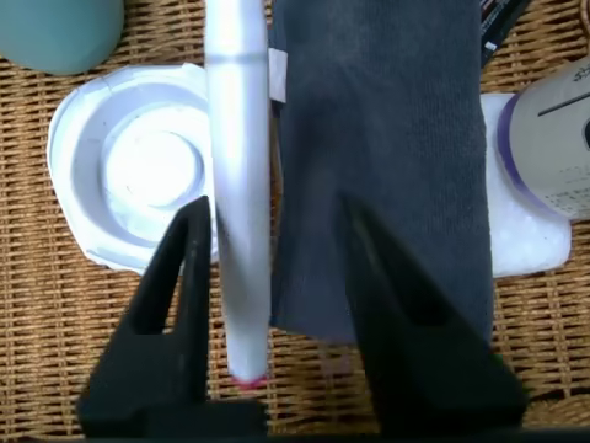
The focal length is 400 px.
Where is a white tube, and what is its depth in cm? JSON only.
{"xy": [236, 185], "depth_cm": 10.7}
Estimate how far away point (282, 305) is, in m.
0.156
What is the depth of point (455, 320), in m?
0.076
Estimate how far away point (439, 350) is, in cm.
7.2
